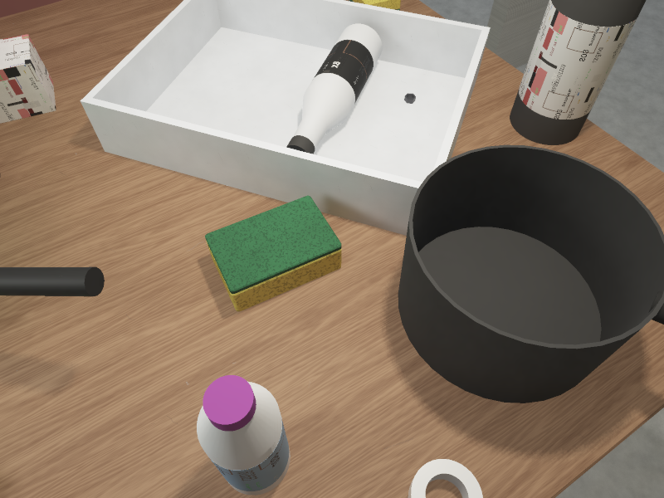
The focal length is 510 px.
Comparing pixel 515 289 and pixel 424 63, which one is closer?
pixel 515 289

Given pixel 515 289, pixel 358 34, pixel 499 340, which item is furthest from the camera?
pixel 358 34

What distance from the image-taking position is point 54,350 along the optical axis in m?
0.469

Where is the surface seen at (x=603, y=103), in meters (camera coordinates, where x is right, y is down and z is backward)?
(1.147, -0.615, -2.153)

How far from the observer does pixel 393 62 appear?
0.724 meters

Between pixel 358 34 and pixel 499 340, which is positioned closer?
pixel 499 340

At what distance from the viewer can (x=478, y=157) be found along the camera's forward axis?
46.3cm

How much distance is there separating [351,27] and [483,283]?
15.26 inches

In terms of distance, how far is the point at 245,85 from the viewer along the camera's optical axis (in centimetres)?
69.6

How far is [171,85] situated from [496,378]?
560 mm

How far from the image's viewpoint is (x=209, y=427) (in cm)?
31.5

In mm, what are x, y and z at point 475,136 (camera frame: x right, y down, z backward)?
(179, -141, -638)

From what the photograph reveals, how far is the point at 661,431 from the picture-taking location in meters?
1.353

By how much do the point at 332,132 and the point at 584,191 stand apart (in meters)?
0.303

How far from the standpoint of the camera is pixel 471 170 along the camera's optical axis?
47.5 cm

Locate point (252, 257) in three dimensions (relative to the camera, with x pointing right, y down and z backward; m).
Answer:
(-0.075, 0.008, -0.481)

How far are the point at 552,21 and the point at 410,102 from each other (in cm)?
19.2

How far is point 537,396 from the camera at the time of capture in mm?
426

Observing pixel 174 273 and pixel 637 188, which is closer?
pixel 174 273

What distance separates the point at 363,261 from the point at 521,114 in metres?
0.284

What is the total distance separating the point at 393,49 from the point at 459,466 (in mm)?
545

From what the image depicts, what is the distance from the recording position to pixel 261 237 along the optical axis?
0.495 m

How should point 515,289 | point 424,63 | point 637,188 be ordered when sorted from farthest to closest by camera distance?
point 424,63, point 637,188, point 515,289
